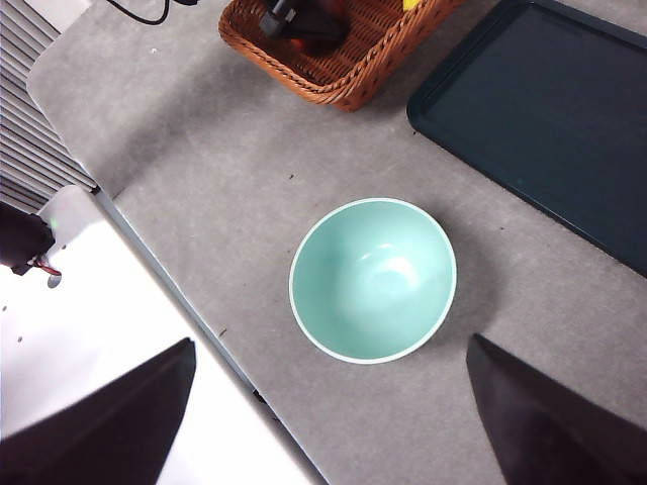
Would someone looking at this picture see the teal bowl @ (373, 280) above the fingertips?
yes
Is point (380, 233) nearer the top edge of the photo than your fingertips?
yes
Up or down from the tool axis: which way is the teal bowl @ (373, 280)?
down
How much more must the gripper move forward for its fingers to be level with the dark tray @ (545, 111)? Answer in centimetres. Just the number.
28.0
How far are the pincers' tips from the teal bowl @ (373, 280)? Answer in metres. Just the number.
0.251
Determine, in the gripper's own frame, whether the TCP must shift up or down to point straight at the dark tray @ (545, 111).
up
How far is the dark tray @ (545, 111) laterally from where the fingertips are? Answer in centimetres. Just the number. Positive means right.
+17.3
